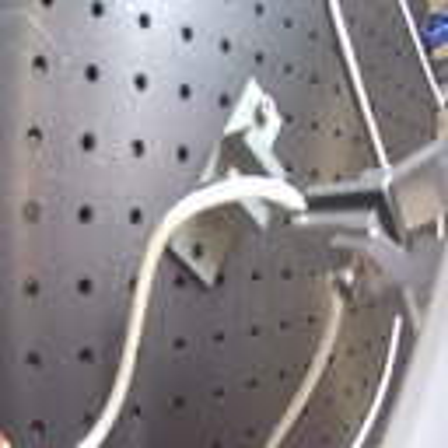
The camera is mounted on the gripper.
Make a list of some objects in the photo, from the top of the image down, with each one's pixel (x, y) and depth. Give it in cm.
1. blue plastic object: [435, 33], 34.2 cm
2. metal pegboard: [110, 113], 16.2 cm
3. grey metal bracket: [246, 145], 17.4 cm

